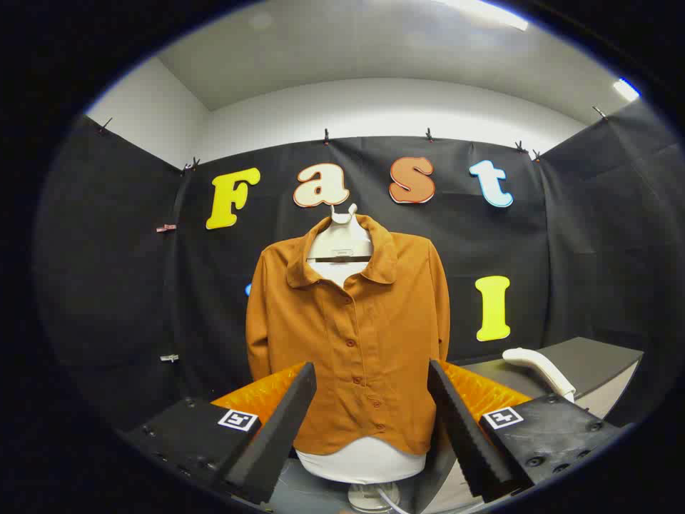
the point at (x=480, y=331) camera depth: 804 mm
farther object (the orange-brown buttoned shirt @ (x=354, y=335) | the point at (x=479, y=358)): the point at (x=479, y=358)
the white garment steamer @ (x=540, y=369) camera range: 292 mm
camera range to the point at (x=359, y=126): 1007 mm
the point at (x=479, y=150) z-depth: 935 mm
the point at (x=210, y=134) camera distance: 1069 mm
the point at (x=393, y=130) z-depth: 996 mm
